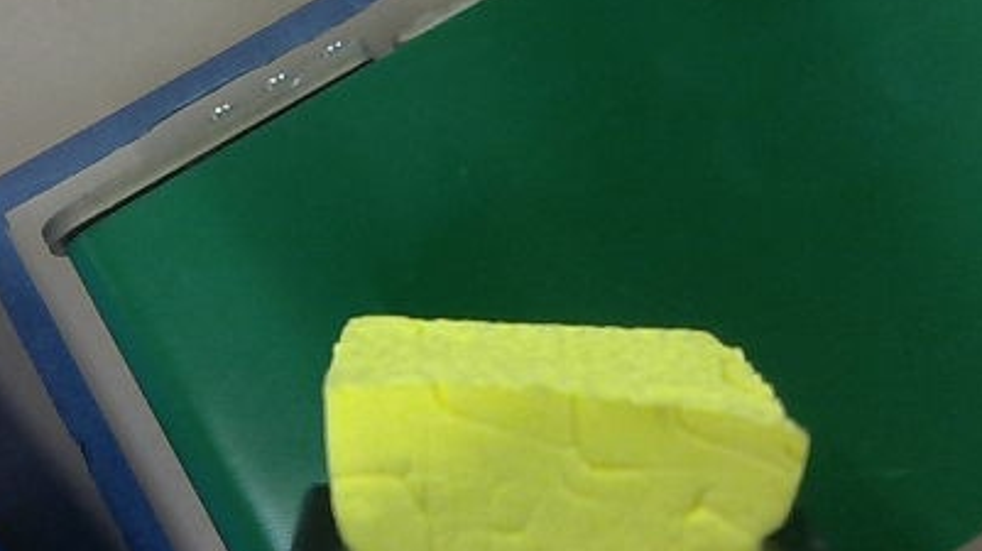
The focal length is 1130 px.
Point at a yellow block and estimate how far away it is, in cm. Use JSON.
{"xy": [559, 495], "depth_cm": 13.6}
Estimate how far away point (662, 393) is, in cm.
13.8
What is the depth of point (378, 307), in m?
0.23
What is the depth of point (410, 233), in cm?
23.8
